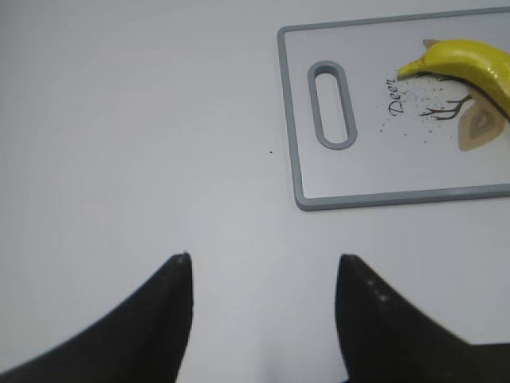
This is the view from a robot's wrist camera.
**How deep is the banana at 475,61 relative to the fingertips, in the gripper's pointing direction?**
30.5 centimeters

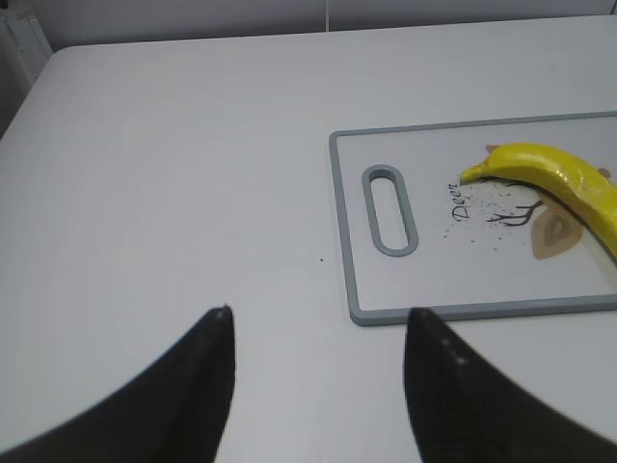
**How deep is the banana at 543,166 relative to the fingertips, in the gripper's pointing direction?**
32.5 centimeters

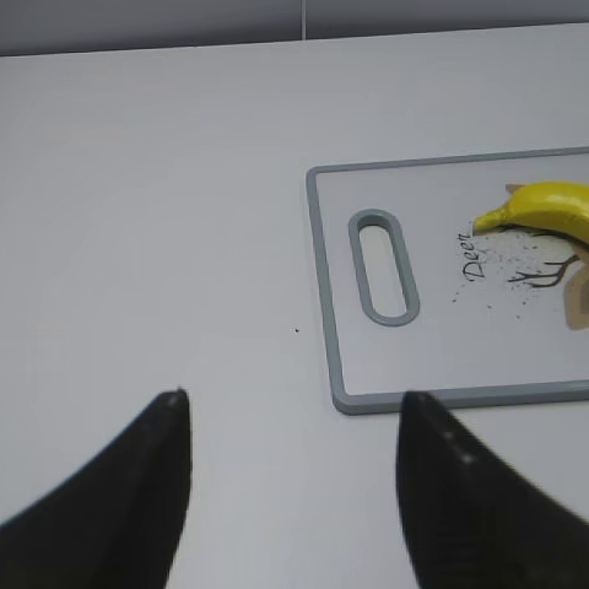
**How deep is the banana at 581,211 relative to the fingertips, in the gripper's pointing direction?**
32.5 centimeters

